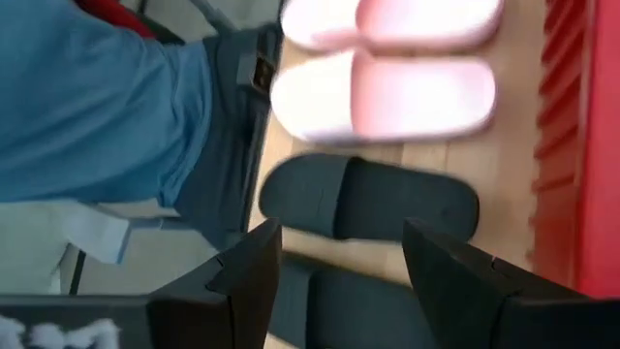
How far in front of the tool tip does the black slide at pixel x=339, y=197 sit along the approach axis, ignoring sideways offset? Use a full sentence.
The remaining forward travel before the fingers are even with the black slide at pixel x=339, y=197 is 18.8 centimeters.

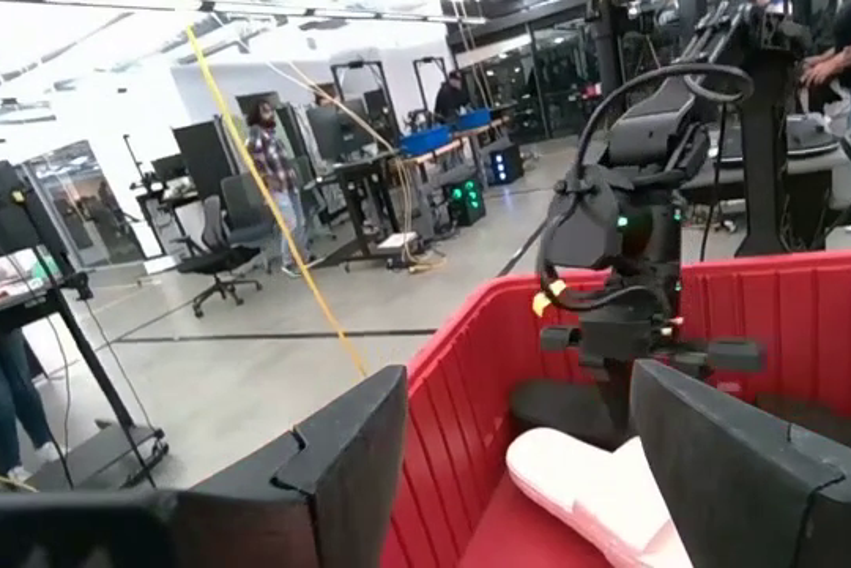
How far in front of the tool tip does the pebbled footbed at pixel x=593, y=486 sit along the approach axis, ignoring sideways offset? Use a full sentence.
The remaining forward travel before the fingers are even with the pebbled footbed at pixel x=593, y=486 is 27.1 centimeters.

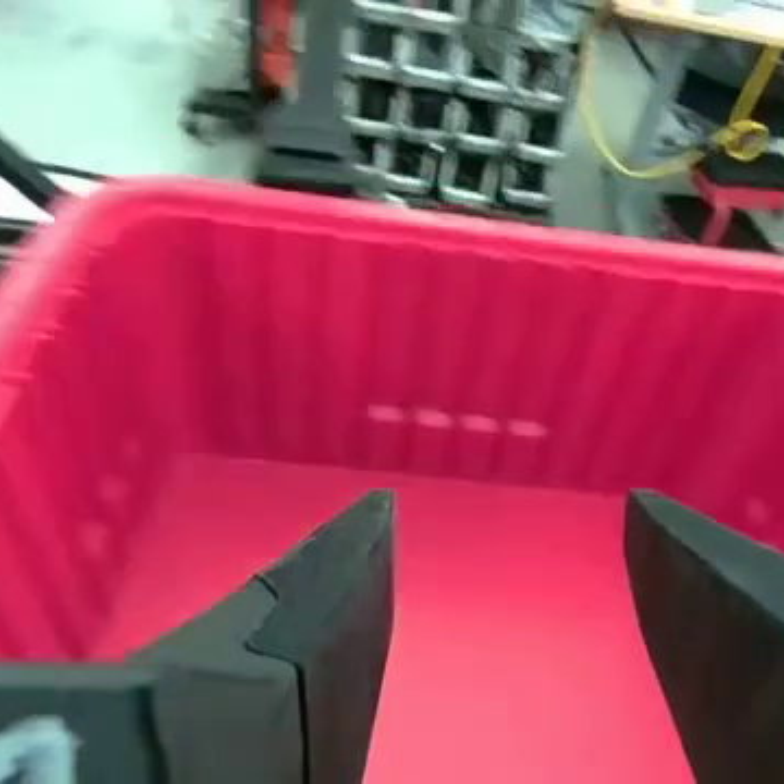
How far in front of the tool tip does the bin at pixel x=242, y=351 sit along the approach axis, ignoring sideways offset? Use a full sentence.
The remaining forward travel before the fingers are even with the bin at pixel x=242, y=351 is 31.4 centimeters.

